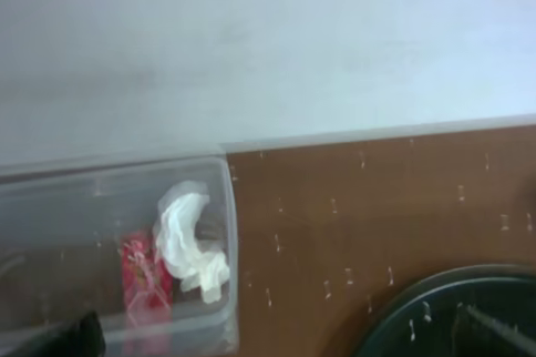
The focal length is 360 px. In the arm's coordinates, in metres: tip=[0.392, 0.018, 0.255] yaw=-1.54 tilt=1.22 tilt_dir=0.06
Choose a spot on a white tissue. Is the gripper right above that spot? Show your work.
White tissue: pixel (196, 259)
Going straight down, the gripper lands: below the picture
Offset right in the picture ~ -0.103 m
Offset up in the picture ~ 0.173 m
Picture right, in the arm's axes = (cos(yaw), sin(yaw)) = (cos(-1.54), sin(-1.54)) = (0.031, -1.000)
Picture up, in the arm's axes = (-sin(yaw), cos(yaw)) = (1.000, 0.031)
Move = offset right * picture right + offset up * picture up = -0.103 * (0.031, -1.000) + 0.173 * (1.000, 0.031) = (0.170, 0.108) m
Goal = tip + move = (0.392, 0.018) + (0.170, 0.108) = (0.562, 0.126) m
Distance to move = sqrt(0.170**2 + 0.108**2) = 0.201 m
Lined up (within 0.02 m)? 0.201 >= 0.02, so no
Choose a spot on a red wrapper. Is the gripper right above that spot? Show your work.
Red wrapper: pixel (147, 277)
Going straight down, the gripper lands: below the picture
Offset right in the picture ~ -0.156 m
Offset up in the picture ~ 0.162 m
Picture right, in the arm's axes = (cos(yaw), sin(yaw)) = (cos(-1.54), sin(-1.54)) = (0.031, -1.000)
Picture up, in the arm's axes = (-sin(yaw), cos(yaw)) = (1.000, 0.031)
Move = offset right * picture right + offset up * picture up = -0.156 * (0.031, -1.000) + 0.162 * (1.000, 0.031) = (0.157, 0.161) m
Goal = tip + move = (0.392, 0.018) + (0.157, 0.161) = (0.549, 0.179) m
Distance to move = sqrt(0.157**2 + 0.161**2) = 0.225 m
Lined up (within 0.02 m)? 0.225 >= 0.02, so no
